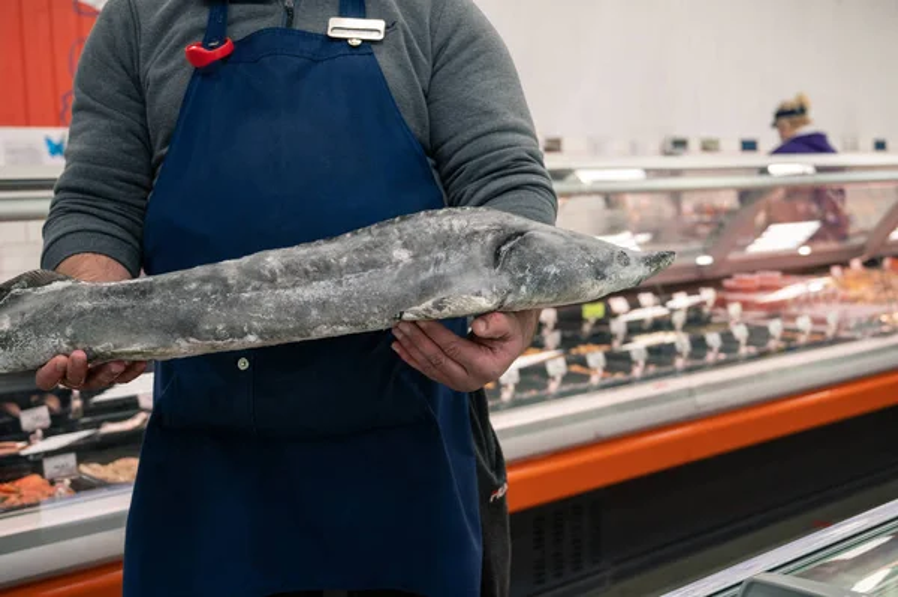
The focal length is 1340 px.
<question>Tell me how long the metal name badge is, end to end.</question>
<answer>0.07 m</answer>
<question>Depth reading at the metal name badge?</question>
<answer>1.73 m</answer>
